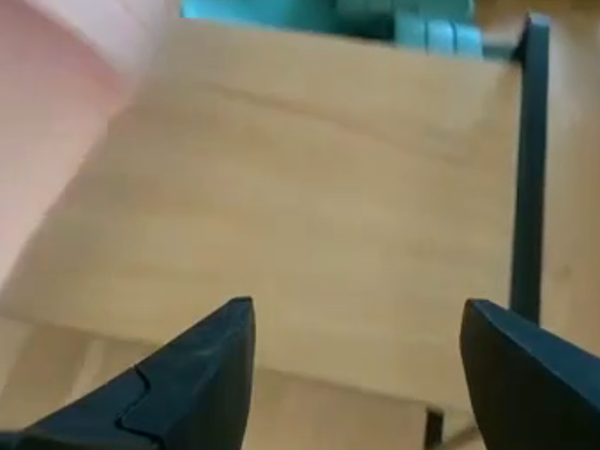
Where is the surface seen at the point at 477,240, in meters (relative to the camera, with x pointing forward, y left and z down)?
(0.266, -0.083, 0.007)

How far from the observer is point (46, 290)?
265 mm

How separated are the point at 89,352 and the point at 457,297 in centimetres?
26.5

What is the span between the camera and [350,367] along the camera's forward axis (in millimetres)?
240

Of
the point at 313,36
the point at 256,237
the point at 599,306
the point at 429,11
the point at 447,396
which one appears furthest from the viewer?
the point at 429,11

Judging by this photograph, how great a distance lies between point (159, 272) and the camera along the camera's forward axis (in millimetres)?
267

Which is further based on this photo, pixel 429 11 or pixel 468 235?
pixel 429 11

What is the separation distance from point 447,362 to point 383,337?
0.093 feet

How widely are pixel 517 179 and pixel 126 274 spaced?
185 millimetres

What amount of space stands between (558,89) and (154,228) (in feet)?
1.26

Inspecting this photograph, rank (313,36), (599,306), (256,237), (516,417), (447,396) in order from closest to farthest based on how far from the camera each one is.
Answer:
1. (516,417)
2. (447,396)
3. (256,237)
4. (313,36)
5. (599,306)

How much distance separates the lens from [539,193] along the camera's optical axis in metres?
0.25

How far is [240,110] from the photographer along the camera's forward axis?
0.31 m

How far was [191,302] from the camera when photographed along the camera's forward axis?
10.20 inches

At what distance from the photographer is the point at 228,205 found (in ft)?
0.93

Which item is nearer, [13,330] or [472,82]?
[472,82]

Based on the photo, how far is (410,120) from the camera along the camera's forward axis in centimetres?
30.3

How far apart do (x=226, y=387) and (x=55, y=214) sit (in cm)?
23.2

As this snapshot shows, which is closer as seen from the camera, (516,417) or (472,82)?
(516,417)

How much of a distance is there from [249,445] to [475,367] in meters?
0.30

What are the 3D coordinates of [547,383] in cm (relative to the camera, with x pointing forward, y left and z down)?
(7.5, -3.3, 2.1)

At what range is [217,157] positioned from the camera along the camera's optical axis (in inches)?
11.68

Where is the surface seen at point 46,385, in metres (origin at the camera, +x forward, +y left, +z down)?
(0.386, 0.171, 0.108)
